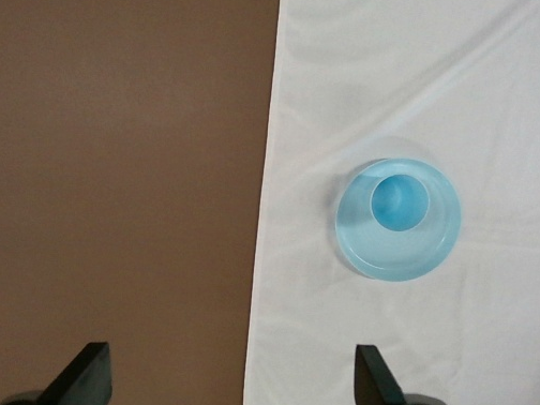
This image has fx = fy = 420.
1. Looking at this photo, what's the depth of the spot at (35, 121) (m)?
0.592 m
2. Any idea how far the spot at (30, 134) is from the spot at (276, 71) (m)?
0.369 m
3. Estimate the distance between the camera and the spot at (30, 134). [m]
0.594 m
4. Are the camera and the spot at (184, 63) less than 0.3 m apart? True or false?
false
